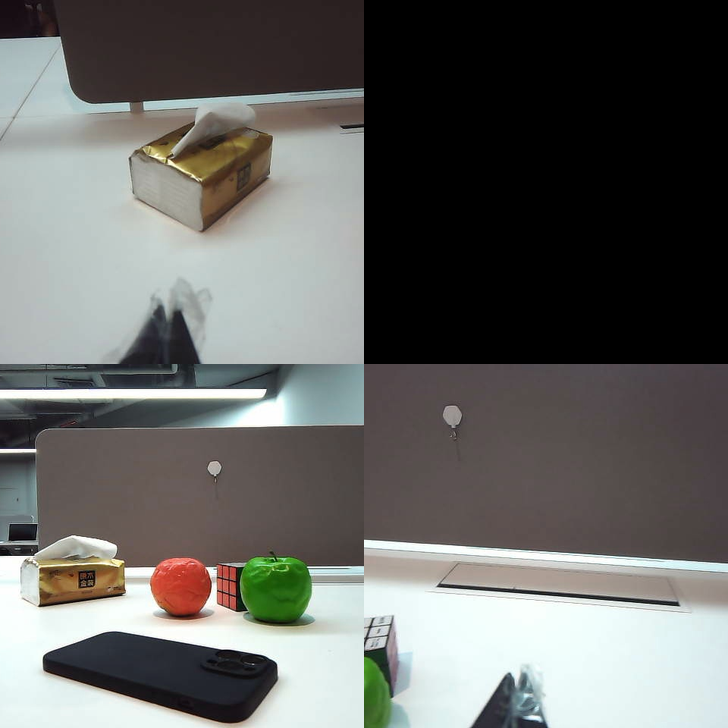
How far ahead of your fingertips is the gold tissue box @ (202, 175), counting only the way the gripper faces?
21.5 cm
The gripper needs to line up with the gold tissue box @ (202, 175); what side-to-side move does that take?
0.9 cm to the right
